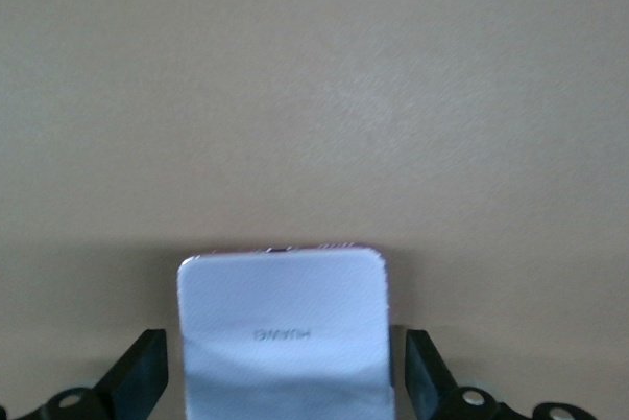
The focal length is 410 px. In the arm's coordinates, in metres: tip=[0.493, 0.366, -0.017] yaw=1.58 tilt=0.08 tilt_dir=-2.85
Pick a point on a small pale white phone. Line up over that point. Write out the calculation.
Small pale white phone: pixel (284, 330)
Where the gripper would land: (286, 339)
Gap right in the picture ~ 0.001 m
Gap up in the picture ~ 0.013 m
Picture right, in the arm's axes = (cos(yaw), sin(yaw)) = (cos(1.58), sin(1.58)) = (-0.009, 1.000)
Picture up, in the arm's axes = (-sin(yaw), cos(yaw)) = (-1.000, -0.009)
Move = gap right * picture right + gap up * picture up = 0.001 * (-0.009, 1.000) + 0.013 * (-1.000, -0.009) = (-0.013, 0.001) m
Goal = tip + move = (0.493, 0.366) + (-0.013, 0.001) = (0.480, 0.367) m
Length of the move = sqrt((-0.013)**2 + 0.001**2) = 0.013 m
Lined up already (within 0.02 m)? 0.013 < 0.02, so yes
